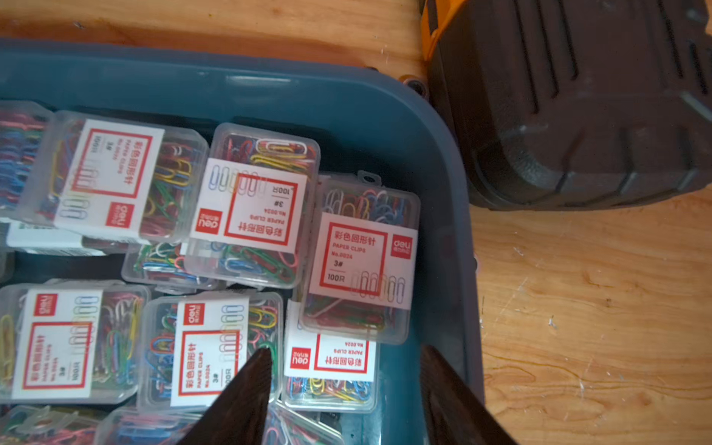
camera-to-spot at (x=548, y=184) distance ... 128 mm.
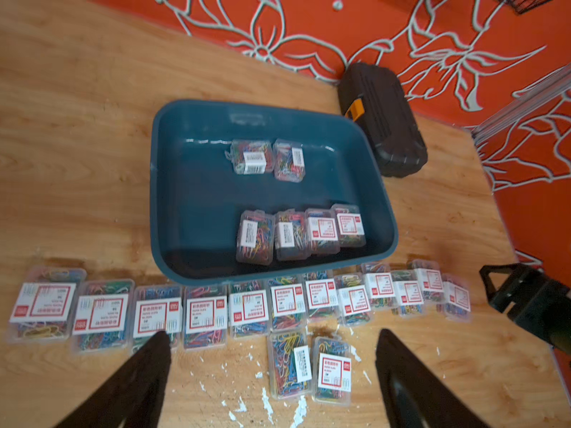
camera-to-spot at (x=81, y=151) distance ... 324 mm.
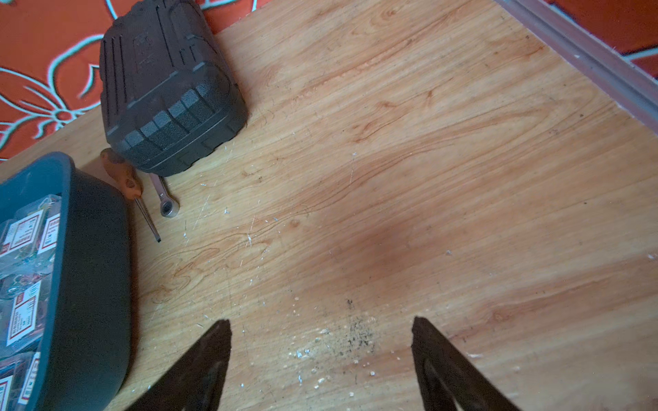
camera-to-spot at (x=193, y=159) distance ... 265 mm.
